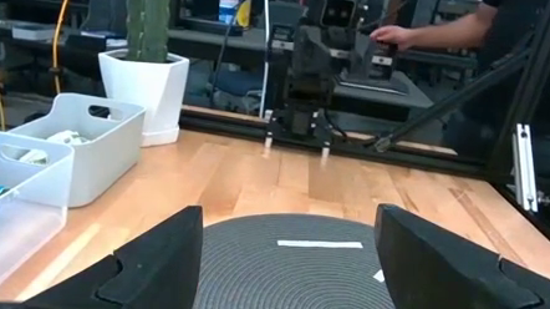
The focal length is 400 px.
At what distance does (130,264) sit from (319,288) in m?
0.34

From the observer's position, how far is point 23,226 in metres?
0.33

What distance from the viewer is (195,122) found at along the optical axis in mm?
783

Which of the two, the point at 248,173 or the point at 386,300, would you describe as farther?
the point at 248,173

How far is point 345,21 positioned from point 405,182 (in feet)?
0.93

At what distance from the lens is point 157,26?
2.088 feet

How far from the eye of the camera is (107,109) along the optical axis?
59.7 cm

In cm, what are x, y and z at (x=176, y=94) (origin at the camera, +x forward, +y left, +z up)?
(66.7, 16.7, 10.2)

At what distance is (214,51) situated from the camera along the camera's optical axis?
42.52 inches

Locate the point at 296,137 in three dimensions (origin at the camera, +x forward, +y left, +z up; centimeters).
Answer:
(76.5, -3.9, 3.2)

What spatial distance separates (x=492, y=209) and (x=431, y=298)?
0.65m

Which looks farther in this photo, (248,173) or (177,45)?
(177,45)

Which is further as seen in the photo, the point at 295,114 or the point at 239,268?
the point at 295,114

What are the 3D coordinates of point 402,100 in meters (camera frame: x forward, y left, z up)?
(1.088, -0.333, 0.143)

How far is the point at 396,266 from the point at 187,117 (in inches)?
29.07

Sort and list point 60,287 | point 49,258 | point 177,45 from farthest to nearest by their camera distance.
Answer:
point 177,45, point 49,258, point 60,287

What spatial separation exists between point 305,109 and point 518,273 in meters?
0.69

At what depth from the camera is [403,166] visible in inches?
30.59

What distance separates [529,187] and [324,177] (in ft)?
1.13

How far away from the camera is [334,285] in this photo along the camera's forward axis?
39.3 centimetres

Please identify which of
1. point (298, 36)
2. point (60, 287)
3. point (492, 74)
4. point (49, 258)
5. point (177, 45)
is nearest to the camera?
point (60, 287)

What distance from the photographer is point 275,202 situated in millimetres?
544

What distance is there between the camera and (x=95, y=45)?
2.06m
